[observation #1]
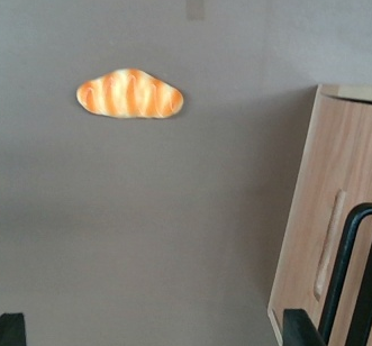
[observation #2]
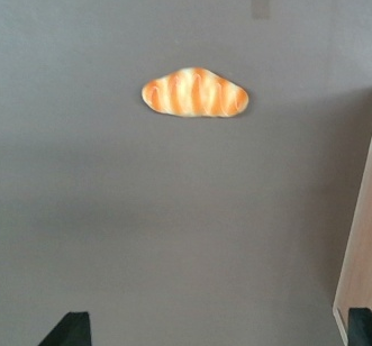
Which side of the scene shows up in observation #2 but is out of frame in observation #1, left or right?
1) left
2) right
1) left
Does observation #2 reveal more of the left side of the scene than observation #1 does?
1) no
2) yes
2) yes
